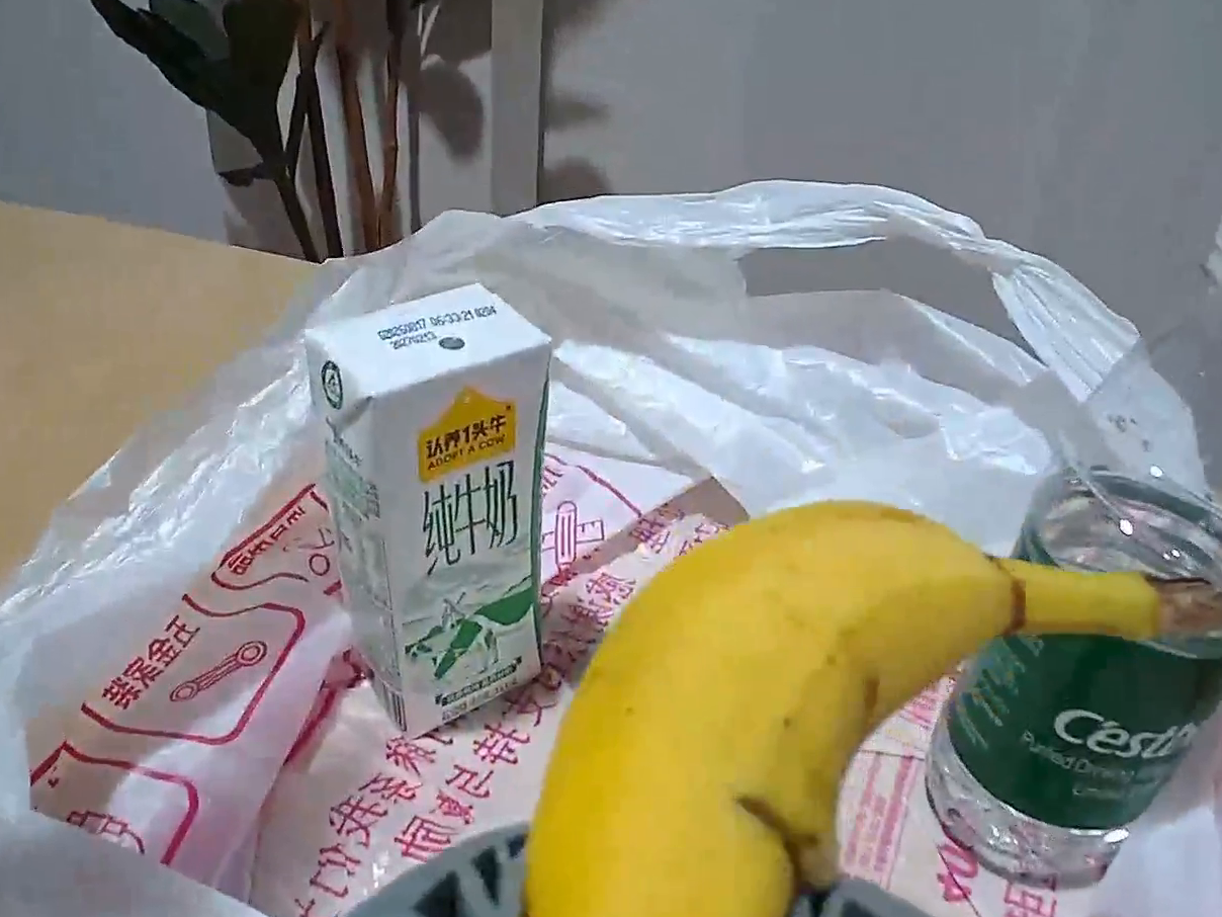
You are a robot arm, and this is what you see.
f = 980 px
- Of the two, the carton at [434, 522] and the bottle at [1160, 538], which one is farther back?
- the carton
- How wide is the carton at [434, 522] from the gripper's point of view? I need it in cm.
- 5.4 centimeters
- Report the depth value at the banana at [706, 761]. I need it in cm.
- 10.2 centimeters
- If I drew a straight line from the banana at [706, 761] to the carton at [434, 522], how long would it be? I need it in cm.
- 15.7 centimeters
